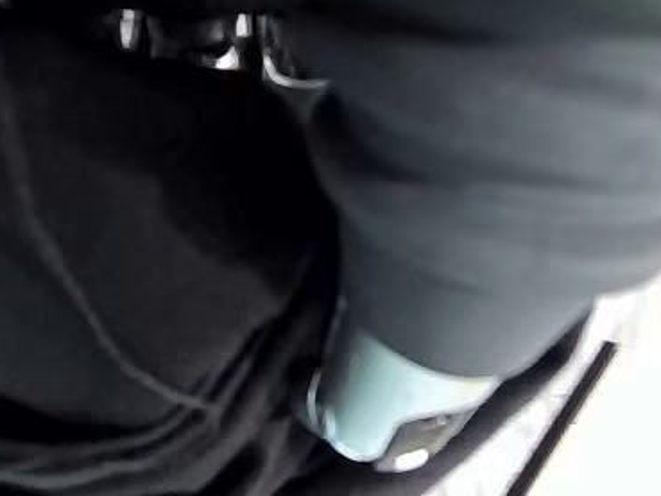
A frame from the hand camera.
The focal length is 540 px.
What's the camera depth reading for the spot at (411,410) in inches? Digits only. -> 4.2
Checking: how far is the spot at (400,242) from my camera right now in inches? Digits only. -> 3.2
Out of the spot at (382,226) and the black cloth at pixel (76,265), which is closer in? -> spot at (382,226)
